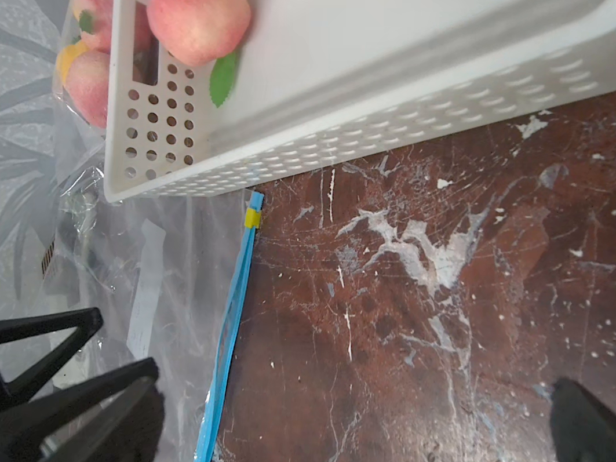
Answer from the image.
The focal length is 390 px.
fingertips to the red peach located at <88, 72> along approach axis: 349mm.
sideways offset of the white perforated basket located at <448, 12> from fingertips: 50mm to the right.
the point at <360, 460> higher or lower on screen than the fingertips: Lower.
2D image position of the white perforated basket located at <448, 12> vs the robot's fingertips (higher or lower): Higher.
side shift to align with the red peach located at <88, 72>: 282mm to the left.
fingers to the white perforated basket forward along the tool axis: 163mm.
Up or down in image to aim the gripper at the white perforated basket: Up.
